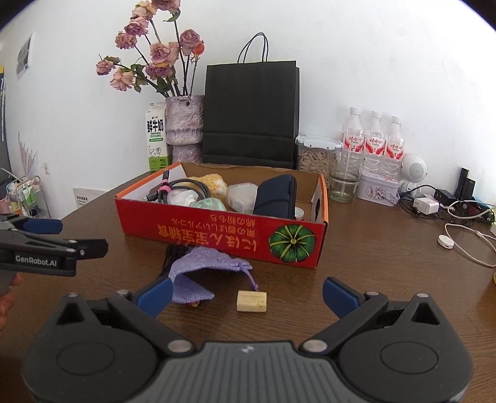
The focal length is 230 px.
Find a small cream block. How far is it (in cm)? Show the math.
Location: (251, 300)
Edge pixels: (236, 301), (267, 302)
Size in the image = √((267 - 236)² + (302 - 301)²) = 31 px
Real size ≈ 3.2 cm
Distance = focal length · real size / size in the image = 230 · 3.2 / 31 = 23.7 cm
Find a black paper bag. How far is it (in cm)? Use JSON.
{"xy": [250, 114], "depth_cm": 54.2}
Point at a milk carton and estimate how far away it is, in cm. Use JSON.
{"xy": [155, 138], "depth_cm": 66.4}
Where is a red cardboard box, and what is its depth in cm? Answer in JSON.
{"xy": [216, 235], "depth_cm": 30.8}
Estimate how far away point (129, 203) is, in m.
0.323
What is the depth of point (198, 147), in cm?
65.8
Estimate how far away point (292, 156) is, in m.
0.554
